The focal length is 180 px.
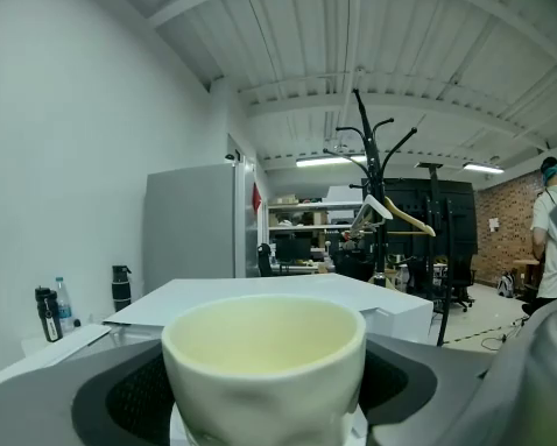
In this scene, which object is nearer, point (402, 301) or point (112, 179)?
point (402, 301)

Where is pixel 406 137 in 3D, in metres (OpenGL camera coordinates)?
(0.479, 0.331, -0.571)

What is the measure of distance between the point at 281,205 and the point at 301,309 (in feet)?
11.01

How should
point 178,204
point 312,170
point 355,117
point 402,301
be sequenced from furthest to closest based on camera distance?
point 312,170 > point 355,117 > point 178,204 > point 402,301

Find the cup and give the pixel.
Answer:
(266,386)

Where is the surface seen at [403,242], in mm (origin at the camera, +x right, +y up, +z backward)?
(1123, -148, -1405)

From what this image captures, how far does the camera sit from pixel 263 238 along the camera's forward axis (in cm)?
339.0

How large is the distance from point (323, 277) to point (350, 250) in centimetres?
162.4

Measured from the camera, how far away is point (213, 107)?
61.45 inches

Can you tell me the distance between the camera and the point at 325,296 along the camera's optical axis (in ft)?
0.85

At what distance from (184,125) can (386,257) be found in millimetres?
1601

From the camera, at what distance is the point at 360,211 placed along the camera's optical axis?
745 mm

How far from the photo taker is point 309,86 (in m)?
1.91

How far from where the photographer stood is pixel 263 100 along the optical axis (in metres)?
2.12

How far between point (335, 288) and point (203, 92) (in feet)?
6.75

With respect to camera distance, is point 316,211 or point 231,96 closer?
point 231,96

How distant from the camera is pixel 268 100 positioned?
2127mm

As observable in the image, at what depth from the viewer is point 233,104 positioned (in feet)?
5.67
